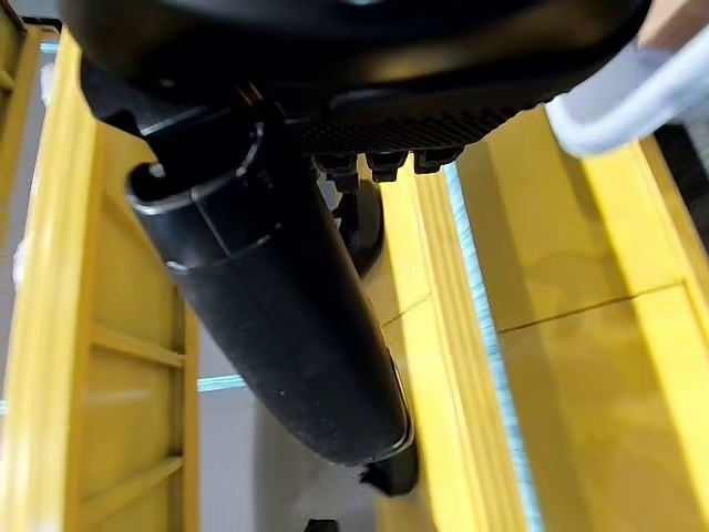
the depth at point 279,355, in mm?
65 mm
Find the real distance, not the image one, between point 136,72 and point 322,411. In mm, please.
69 mm
Depth reading at point 232,349, in mm?
66 mm
What's the straight distance from point 156,139 over to point 232,349, in mm?
39 mm
Need to know if point 156,139 is further from the camera than point 322,411. Reply YES or NO.
NO
how far apart point 341,415 and point 139,215
In mm, please.
58 mm
Need depth of point 139,215 from the camera. In mm, please.
51 mm
Can you see whether point 341,415 or point 136,72 is farther from the camera?
Point 341,415
